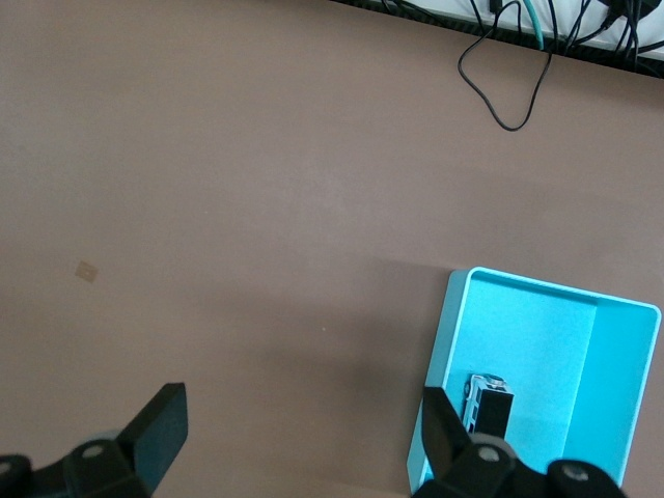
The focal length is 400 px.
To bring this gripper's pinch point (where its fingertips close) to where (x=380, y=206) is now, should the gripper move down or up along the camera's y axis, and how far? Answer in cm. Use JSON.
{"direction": "up", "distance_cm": 12.3}

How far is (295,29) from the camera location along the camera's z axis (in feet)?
1.90

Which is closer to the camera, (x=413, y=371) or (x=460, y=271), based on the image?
(x=460, y=271)

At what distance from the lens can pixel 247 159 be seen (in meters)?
0.58

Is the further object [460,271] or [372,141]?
[372,141]

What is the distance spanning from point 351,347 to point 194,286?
0.24m

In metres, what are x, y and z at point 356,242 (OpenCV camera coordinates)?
(0.031, -0.012, 0.581)

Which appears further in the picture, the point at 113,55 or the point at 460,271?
the point at 113,55

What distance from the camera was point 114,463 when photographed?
103mm

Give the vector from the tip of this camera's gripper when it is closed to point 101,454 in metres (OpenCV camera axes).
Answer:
(-0.051, -0.006, -0.059)

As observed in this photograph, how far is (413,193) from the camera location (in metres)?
0.58

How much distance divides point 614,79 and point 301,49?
0.46 m

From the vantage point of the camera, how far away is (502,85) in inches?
22.84

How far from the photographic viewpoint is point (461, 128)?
580 mm

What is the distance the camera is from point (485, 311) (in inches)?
22.86

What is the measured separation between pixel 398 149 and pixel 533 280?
255 millimetres

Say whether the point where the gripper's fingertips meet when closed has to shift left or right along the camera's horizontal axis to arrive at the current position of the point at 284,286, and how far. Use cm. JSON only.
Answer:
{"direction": "left", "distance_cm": 6.1}

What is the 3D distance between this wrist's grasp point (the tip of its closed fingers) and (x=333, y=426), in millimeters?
463

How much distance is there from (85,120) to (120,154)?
7.1 cm

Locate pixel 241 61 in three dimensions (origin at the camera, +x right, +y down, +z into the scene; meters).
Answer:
(-0.135, -0.274, 0.578)

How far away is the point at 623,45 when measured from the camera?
0.57 m

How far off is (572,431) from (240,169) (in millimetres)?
611

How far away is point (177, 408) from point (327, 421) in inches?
18.96

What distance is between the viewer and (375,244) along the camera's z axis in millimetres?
581

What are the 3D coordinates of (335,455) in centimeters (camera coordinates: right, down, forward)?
(0.2, 30.0, 58.3)
